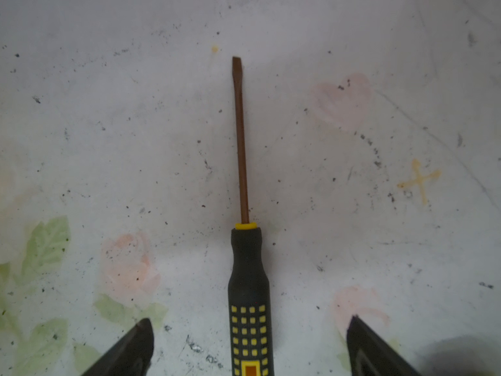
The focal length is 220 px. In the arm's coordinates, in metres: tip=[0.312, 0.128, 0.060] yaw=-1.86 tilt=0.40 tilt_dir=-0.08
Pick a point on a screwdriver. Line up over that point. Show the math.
Screwdriver: pixel (248, 287)
Going straight down, the gripper lands at: (256, 294)
Error right in the image ≈ -0.005 m
Error up in the image ≈ 0.004 m
Image right, in the arm's axes = (cos(yaw), sin(yaw)) = (cos(-1.86), sin(-1.86)) = (-0.285, -0.958)
Image up, in the arm's axes = (-sin(yaw), cos(yaw)) = (0.958, -0.285)
Move = error right * image right + error up * image up = -0.005 * (-0.285, -0.958) + 0.004 * (0.958, -0.285) = (0.005, 0.004) m
Target = tip + move = (0.312, 0.128) + (0.005, 0.004) = (0.317, 0.132) m
Distance to move = sqrt(0.005^2 + 0.004^2) = 0.006 m
Lined up to begin with (within 0.02 m)? 0.006 < 0.02, so yes
